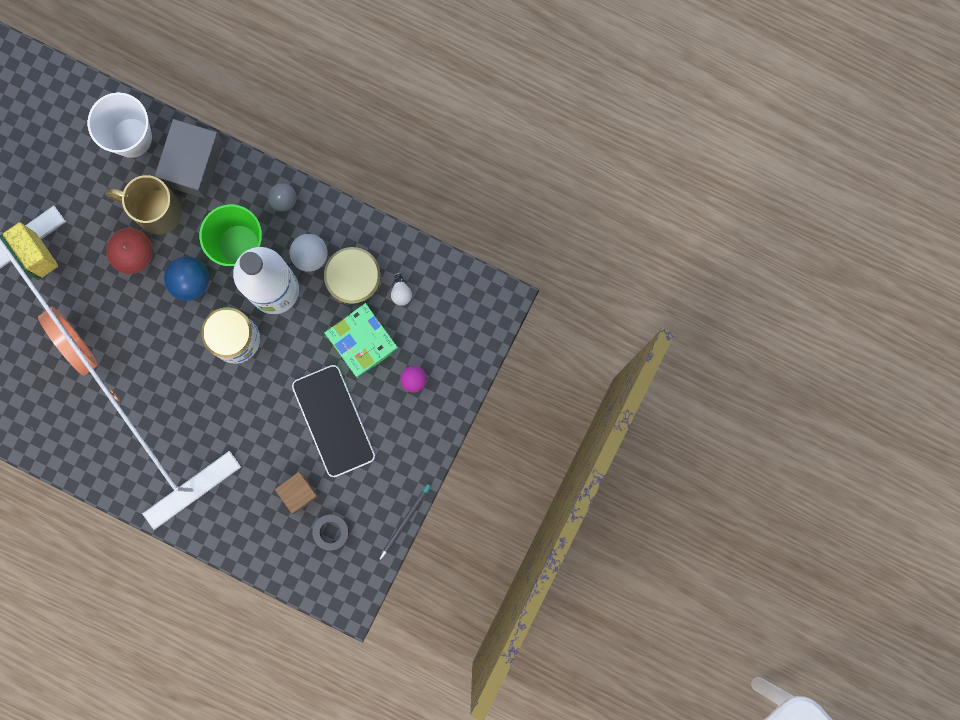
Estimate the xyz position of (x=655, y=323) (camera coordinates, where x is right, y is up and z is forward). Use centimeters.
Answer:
(34.4, 7.2, 373.6)

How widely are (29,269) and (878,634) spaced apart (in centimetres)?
182.5

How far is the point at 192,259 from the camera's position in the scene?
2.84 meters

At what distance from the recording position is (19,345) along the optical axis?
9.439ft

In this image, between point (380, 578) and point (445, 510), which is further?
point (445, 510)

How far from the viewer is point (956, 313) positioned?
3.74 metres

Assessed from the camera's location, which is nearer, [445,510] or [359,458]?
[359,458]

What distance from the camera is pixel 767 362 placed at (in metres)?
3.73

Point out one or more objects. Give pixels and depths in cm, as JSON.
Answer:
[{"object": "cup", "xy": [229, 234], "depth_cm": 288.7}]

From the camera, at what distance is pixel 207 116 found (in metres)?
3.77

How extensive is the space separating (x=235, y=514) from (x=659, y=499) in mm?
1113

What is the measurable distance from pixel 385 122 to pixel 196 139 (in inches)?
38.64

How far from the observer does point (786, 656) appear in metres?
3.68

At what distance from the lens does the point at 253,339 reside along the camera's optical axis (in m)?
2.80

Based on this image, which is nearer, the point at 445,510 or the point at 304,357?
the point at 304,357

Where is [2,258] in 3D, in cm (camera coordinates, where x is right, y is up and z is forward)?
(-72.1, 15.3, 287.6)

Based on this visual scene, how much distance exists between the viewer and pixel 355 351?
9.339ft

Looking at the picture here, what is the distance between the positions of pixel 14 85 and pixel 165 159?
287mm
